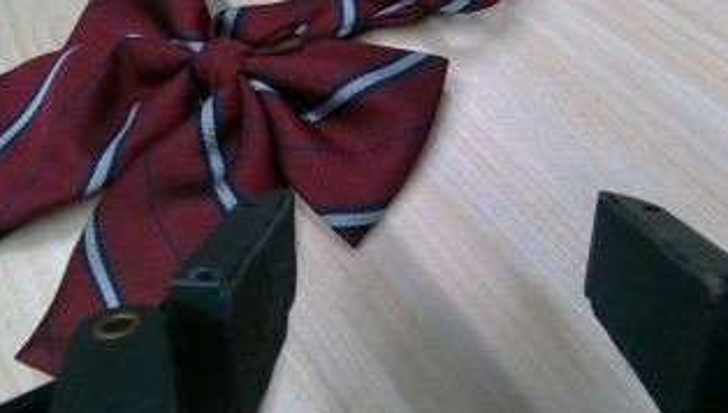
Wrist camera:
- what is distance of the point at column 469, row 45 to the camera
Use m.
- Its depth is about 0.155m.
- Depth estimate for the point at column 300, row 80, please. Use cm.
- 14.5cm.
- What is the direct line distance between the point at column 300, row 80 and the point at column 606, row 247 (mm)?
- 94mm
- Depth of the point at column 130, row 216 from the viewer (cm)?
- Somewhere near 14.5cm.
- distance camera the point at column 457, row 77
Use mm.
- Maybe 151mm.
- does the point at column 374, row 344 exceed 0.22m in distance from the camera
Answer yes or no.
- no
